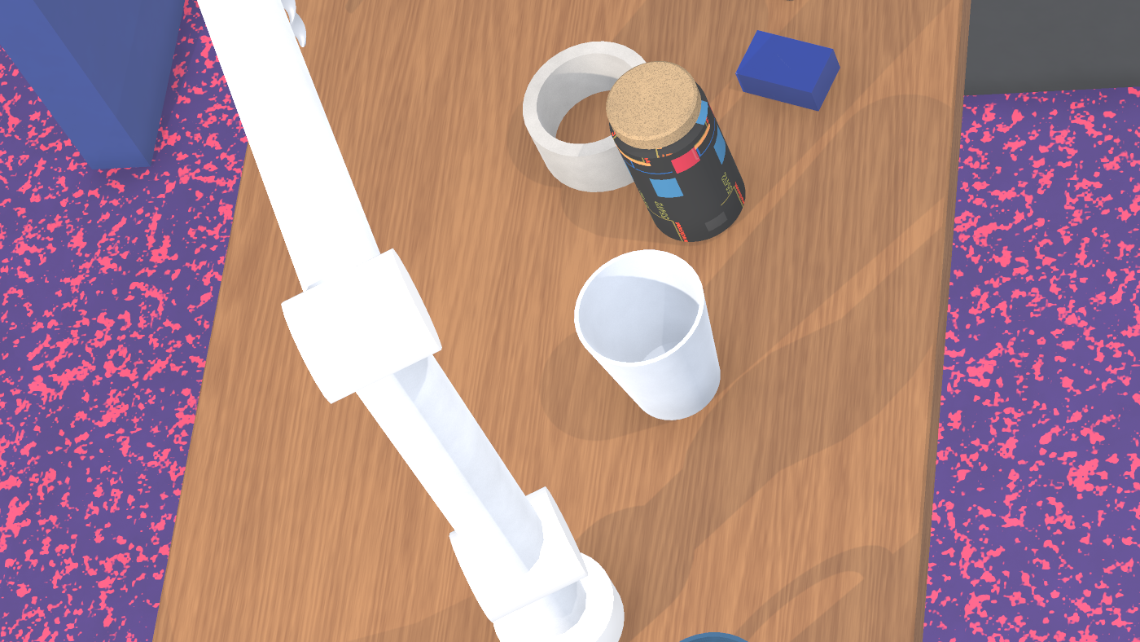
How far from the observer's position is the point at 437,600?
91.85 inches

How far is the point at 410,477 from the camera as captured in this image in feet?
7.832

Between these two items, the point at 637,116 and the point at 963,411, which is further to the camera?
the point at 963,411

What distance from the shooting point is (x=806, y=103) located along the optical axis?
2.442 m

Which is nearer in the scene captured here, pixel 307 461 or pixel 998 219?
pixel 307 461

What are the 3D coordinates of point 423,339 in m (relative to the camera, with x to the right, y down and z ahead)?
(-0.080, 0.010, 1.896)

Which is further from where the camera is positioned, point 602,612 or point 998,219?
point 998,219

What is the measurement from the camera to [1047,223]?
339.1cm

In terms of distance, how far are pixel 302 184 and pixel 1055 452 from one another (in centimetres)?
144.4

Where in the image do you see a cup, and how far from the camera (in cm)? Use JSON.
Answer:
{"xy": [648, 326], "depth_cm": 236.2}

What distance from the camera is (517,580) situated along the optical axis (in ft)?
7.146

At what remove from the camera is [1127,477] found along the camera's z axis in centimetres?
323.1

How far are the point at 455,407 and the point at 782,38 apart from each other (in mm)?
560

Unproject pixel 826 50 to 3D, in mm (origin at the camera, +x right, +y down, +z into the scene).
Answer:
(181, -190, 2438)

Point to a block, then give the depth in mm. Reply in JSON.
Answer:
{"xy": [787, 70], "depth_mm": 2439}

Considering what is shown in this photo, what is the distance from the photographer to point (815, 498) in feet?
7.521

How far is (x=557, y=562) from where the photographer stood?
2.177m

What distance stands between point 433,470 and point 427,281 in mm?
447

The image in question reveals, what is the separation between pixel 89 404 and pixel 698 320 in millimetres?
1458
